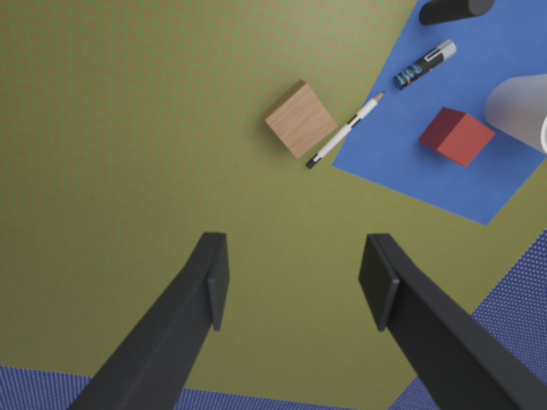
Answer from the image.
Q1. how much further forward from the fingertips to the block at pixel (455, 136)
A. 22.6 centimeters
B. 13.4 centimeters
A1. A

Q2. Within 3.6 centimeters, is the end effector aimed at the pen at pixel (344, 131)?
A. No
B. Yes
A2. A

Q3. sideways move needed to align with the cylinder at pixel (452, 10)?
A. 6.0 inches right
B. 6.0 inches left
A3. A

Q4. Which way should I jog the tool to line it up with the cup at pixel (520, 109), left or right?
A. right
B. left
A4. A

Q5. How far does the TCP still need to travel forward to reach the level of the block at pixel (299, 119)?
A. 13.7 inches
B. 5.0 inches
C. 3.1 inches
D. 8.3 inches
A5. D

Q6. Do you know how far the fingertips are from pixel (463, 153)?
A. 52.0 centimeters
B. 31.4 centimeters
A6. B

